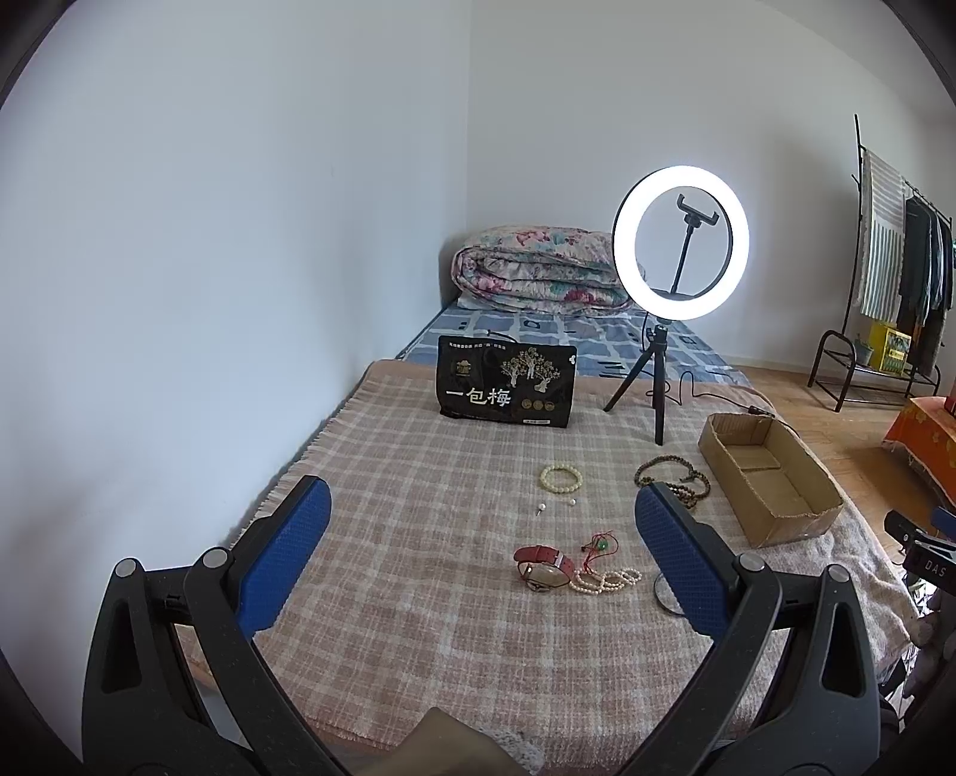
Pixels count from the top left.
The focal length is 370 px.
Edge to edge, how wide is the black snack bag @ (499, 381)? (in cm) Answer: 14 centimetres.
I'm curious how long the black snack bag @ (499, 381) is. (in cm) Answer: 23 centimetres.
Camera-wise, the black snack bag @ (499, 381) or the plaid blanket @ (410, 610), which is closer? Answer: The plaid blanket.
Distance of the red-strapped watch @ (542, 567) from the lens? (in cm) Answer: 32 centimetres.
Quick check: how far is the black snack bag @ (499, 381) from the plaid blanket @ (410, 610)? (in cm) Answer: 40 centimetres.
